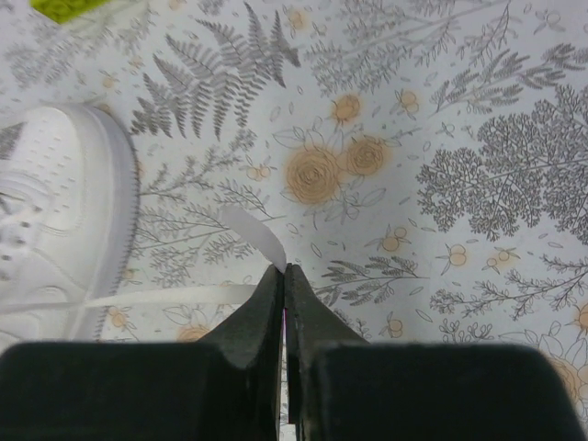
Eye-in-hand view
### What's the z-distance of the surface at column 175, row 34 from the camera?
33.1 centimetres

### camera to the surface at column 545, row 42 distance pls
27.3 centimetres

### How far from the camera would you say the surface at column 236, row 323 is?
9.0 centimetres

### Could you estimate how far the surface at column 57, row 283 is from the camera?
28.9 centimetres

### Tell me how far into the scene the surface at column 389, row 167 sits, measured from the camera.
29.5 centimetres

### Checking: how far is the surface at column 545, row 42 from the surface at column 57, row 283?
38.6 centimetres

